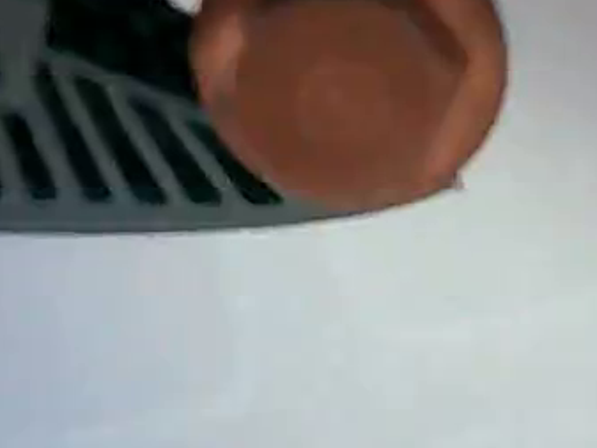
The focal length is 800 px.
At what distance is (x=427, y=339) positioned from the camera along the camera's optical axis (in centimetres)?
23.8

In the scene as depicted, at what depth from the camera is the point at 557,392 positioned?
23.6 cm

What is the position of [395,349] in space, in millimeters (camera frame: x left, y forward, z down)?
(-29, 236, 38)

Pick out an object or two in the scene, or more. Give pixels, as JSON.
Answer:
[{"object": "copper bolt", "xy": [353, 54]}]

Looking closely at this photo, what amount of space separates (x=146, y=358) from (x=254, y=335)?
0.030m

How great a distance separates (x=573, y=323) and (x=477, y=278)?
33 millimetres

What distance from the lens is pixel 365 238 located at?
0.246 m

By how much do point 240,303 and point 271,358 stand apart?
19 mm

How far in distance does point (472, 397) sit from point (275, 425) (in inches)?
2.30

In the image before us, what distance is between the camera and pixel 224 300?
9.33 inches

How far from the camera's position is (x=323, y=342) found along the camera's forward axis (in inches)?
9.26

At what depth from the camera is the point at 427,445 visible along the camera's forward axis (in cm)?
22.8

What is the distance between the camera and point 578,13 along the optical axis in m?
0.278

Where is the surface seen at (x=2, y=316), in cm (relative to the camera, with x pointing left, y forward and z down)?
(8.1, 23.1, 2.5)

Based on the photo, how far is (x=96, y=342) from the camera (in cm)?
23.1
